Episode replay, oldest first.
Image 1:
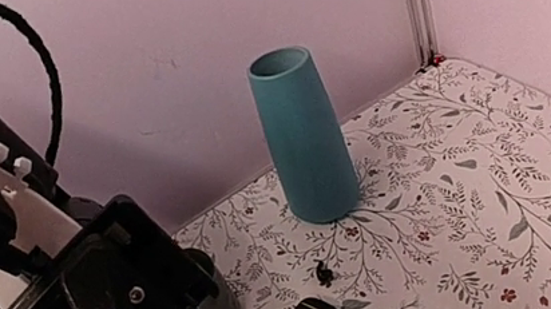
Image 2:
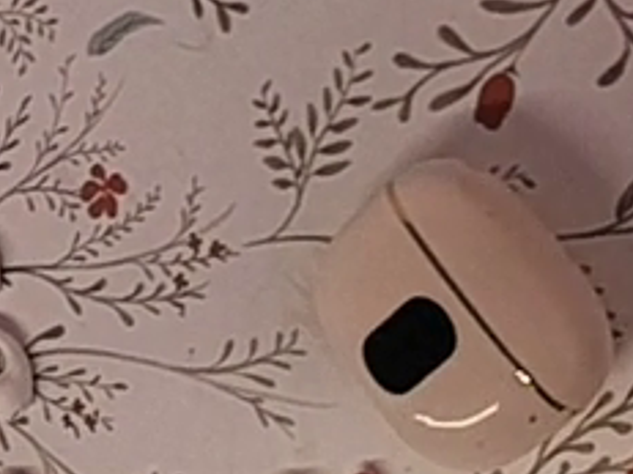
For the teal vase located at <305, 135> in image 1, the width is 3 inches.
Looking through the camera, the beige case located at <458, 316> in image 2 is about 6 inches away.
